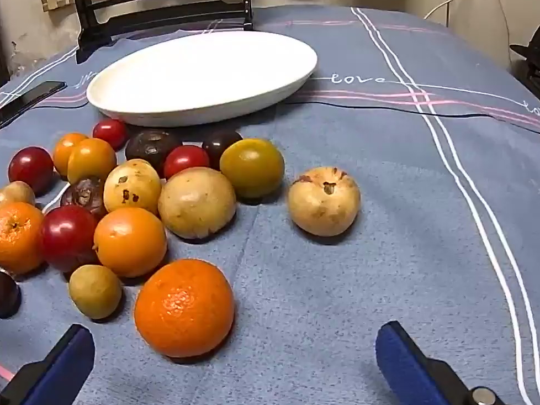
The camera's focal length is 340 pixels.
To slide the mandarin near 184,308 until it touches the tan fruit near 324,200, which way, right or left, must the mandarin near 184,308 be pushed as seen in the image?
right
If this photo were flipped top-to-bottom, would the mandarin near 184,308 be to the left or right of the tan fruit near 324,200?
left
